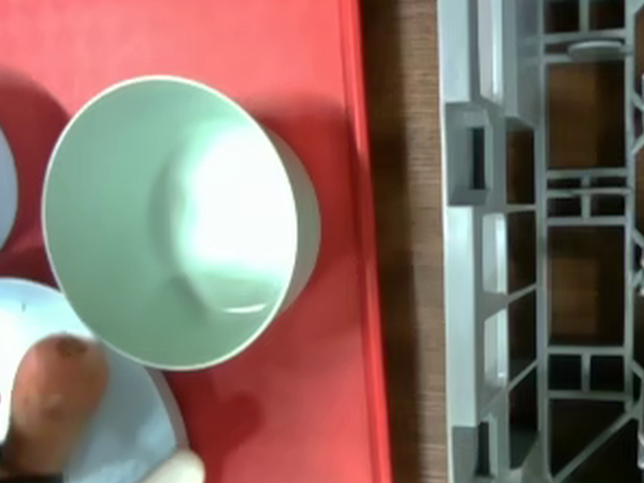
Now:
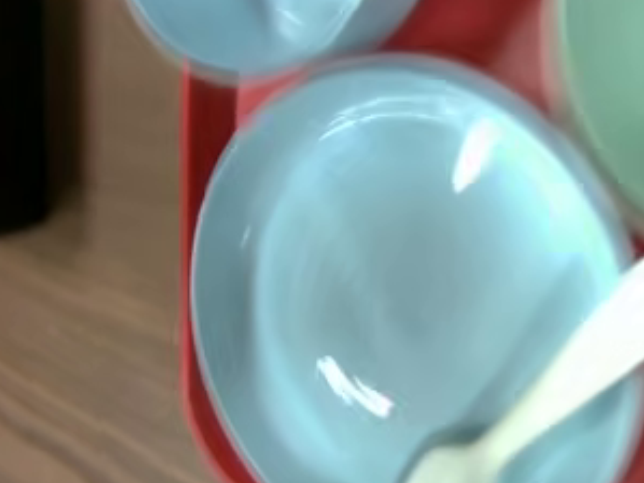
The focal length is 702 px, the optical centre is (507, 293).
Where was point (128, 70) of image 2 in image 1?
out of view
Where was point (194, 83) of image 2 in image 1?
out of view
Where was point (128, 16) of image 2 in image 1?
out of view
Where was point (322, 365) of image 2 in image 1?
out of view
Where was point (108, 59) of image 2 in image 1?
out of view
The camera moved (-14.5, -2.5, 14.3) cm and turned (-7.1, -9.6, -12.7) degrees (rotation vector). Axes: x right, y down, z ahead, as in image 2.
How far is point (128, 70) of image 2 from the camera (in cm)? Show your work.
In image 1: out of view, so can't triangulate
Depth by eye ≈ 30.7 cm
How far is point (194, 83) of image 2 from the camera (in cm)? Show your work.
In image 1: out of view, so can't triangulate
Depth by eye ≈ 28.2 cm
